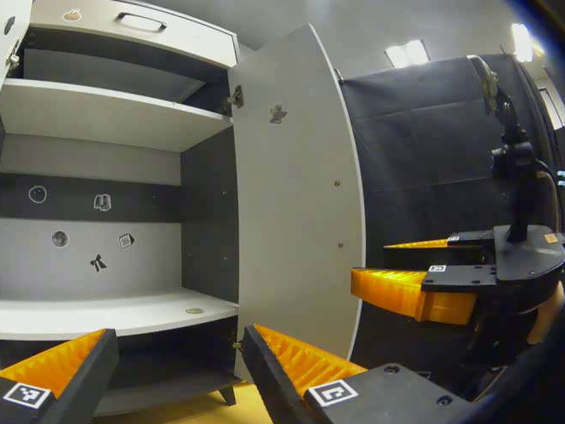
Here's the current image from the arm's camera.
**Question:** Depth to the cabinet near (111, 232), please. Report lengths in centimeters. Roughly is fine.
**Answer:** 57

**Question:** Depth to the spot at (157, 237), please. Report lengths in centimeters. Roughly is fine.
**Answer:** 66

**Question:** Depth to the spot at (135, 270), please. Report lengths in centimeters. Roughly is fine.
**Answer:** 60

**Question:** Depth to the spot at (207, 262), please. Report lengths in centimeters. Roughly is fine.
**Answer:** 63

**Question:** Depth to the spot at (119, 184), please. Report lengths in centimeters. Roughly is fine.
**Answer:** 59

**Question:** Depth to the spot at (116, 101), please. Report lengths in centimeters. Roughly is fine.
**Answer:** 39

